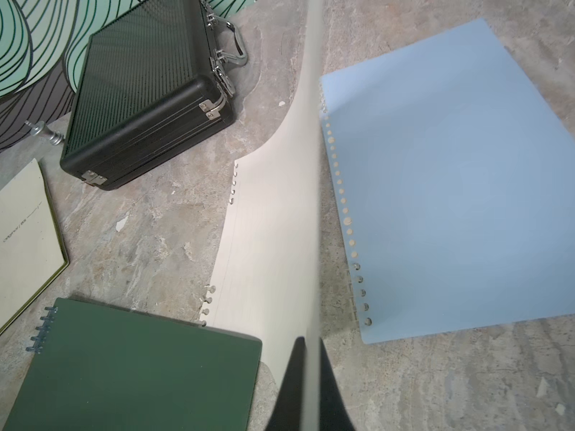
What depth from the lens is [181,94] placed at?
0.913ft

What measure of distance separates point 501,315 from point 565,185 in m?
0.108

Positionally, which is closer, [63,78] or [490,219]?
[490,219]

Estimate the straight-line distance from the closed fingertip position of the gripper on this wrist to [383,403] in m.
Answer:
0.112

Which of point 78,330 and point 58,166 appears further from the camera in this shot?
point 58,166

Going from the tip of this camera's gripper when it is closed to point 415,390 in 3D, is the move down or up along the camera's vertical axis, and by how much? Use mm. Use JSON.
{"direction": "down", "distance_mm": 60}

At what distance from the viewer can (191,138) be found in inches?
12.71

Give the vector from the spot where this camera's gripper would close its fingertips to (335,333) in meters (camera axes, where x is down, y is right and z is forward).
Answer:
(0.036, 0.031, 0.093)

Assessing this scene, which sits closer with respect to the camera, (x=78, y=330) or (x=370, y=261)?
(x=370, y=261)

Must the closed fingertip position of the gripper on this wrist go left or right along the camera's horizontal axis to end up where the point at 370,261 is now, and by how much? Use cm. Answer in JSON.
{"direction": "right", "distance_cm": 6.2}

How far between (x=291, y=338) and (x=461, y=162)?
20.2cm

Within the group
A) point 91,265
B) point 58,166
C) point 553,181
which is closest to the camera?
point 553,181

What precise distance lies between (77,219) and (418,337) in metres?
0.442

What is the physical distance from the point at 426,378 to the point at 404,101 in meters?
0.232

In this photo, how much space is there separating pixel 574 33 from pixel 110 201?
0.557m

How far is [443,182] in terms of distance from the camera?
0.200 metres

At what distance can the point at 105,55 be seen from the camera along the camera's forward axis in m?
0.392

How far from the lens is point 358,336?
7.15 inches

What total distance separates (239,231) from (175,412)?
0.151m

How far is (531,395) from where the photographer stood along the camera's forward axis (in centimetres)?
13.6

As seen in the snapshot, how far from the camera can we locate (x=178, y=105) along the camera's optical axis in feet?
0.930

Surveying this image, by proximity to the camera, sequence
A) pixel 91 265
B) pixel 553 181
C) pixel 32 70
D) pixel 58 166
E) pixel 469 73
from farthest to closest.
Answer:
pixel 32 70, pixel 58 166, pixel 91 265, pixel 469 73, pixel 553 181

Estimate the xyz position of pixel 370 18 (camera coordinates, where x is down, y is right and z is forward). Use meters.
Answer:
(-0.245, 0.112, 0.314)

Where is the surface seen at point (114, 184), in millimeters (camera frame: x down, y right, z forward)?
(-39, -233, 347)

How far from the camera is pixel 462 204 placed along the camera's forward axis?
0.617 feet

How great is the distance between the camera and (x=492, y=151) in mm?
195

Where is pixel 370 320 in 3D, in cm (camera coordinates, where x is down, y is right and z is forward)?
(7.3, 6.3, 17.8)
